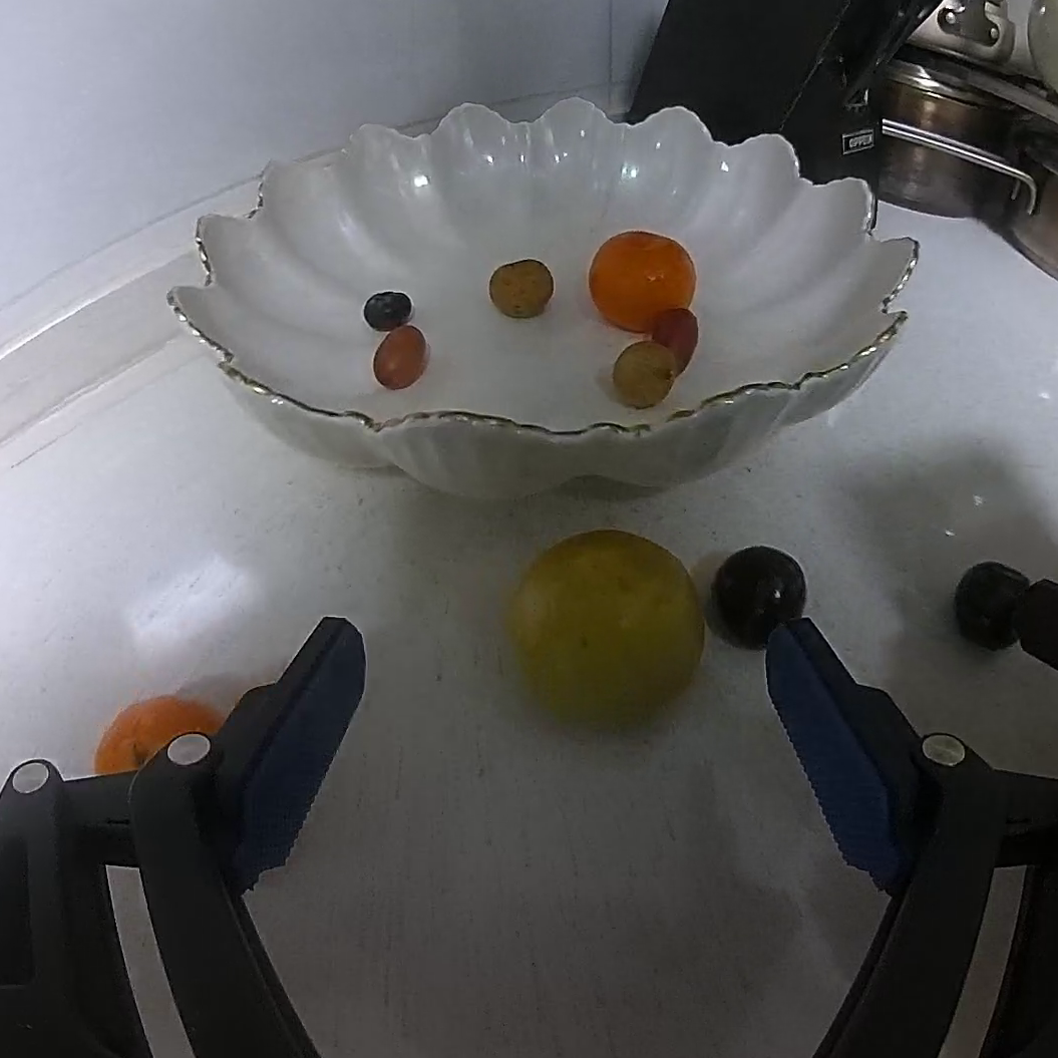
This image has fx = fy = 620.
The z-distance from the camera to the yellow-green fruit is 13.0 cm.
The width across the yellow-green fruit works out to 4.5 cm.
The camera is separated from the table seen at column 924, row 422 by 23.1 cm.
